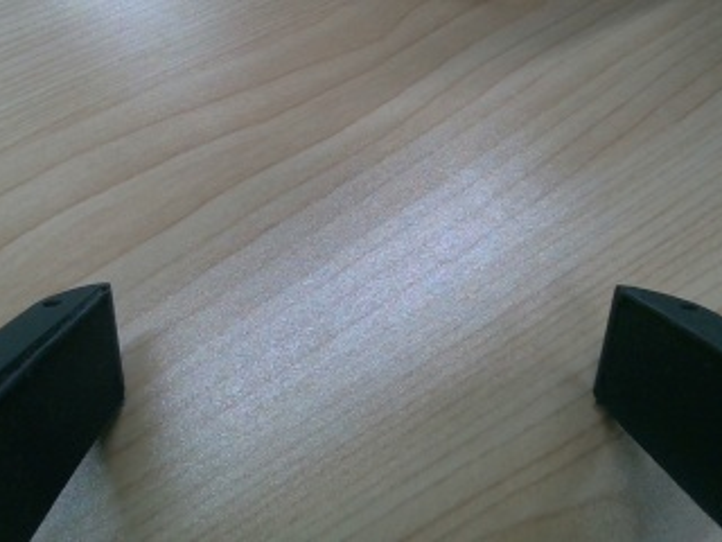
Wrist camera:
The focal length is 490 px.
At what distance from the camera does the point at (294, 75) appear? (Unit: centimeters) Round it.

The z-distance from the camera to the point at (294, 75) is 13 centimeters.

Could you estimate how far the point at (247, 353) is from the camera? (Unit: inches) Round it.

Seen from the camera, the point at (247, 353) lies at a depth of 4 inches.

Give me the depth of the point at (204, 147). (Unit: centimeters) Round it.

Seen from the camera, the point at (204, 147) lies at a depth of 12 centimeters.

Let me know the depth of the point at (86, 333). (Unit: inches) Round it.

The camera is separated from the point at (86, 333) by 3 inches.

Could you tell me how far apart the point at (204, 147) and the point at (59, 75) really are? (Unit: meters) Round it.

The straight-line distance between the point at (204, 147) and the point at (59, 75) is 0.05 meters.

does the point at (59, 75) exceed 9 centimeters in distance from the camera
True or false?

true

